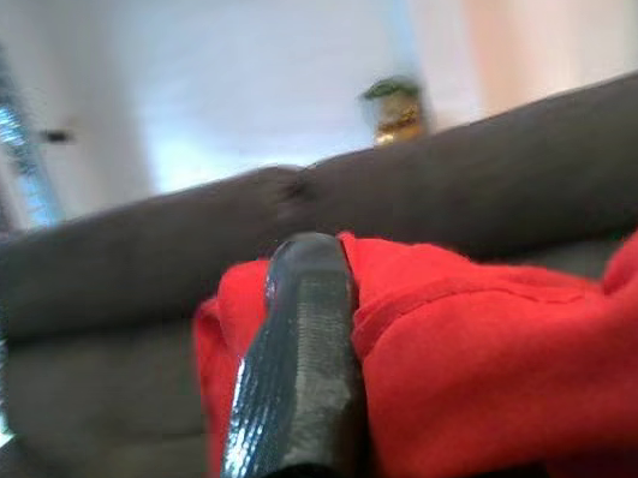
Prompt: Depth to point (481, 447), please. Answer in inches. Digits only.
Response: 2.1

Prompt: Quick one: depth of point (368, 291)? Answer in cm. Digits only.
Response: 7.2

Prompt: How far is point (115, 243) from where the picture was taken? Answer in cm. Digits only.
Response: 85.5

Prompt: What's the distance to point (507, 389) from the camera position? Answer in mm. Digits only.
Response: 54

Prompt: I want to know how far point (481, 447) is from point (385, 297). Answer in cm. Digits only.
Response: 2.0

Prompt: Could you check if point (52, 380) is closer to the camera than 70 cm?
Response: no

